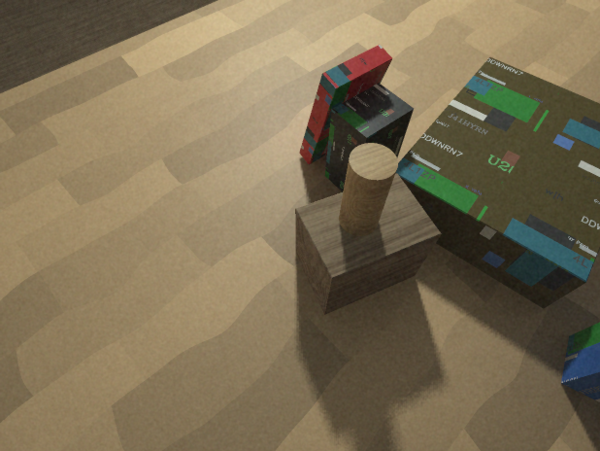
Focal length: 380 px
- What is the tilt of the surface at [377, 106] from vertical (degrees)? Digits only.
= 90
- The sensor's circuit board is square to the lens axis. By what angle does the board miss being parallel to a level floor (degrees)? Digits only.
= 32
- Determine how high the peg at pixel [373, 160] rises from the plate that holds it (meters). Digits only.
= 0.059
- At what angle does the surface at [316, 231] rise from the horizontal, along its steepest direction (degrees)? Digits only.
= 0
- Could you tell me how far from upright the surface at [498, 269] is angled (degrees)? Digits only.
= 0
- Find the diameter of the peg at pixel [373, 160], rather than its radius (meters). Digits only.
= 0.027
